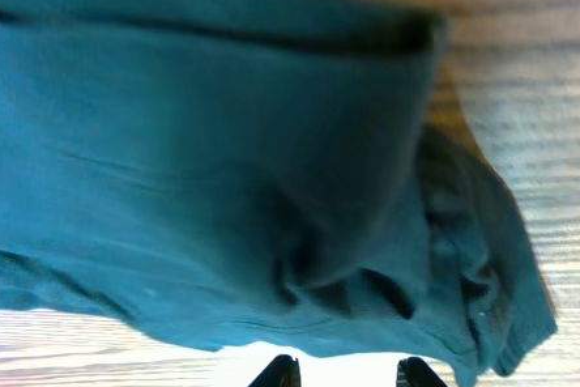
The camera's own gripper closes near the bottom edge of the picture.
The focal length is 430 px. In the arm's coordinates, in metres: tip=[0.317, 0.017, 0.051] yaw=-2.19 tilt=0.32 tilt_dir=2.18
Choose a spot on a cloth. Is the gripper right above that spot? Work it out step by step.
Cloth: pixel (200, 187)
Where the gripper would land: (364, 230)
Offset right in the image ~ -0.052 m
Offset up in the image ~ 0.009 m
Image right, in the arm's axes = (cos(yaw), sin(yaw)) = (cos(-2.19), sin(-2.19)) = (-0.580, -0.814)
Image up, in the arm's axes = (-sin(yaw), cos(yaw)) = (0.814, -0.580)
Move = offset right * image right + offset up * image up = -0.052 * (-0.580, -0.814) + 0.009 * (0.814, -0.580) = (0.037, 0.037) m
New position = tip + move = (0.317, 0.017) + (0.037, 0.037) = (0.354, 0.054) m
Distance to move = sqrt(0.037**2 + 0.037**2) = 0.052 m
Lined up (within 0.02 m)? 0.052 >= 0.02, so no
